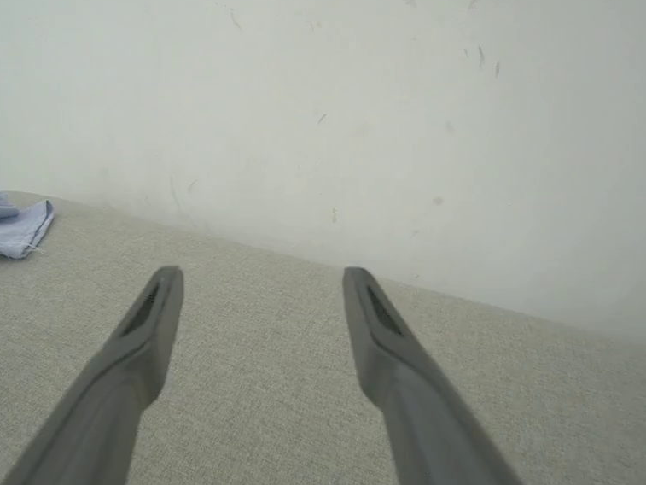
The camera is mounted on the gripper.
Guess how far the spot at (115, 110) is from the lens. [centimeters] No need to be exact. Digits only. 60
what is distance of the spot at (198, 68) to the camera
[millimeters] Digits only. 530
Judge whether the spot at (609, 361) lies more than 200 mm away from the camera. yes
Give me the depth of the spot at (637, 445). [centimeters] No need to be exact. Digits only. 29
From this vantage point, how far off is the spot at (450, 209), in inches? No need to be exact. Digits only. 20
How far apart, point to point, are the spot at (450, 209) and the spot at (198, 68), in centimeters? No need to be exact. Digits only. 37
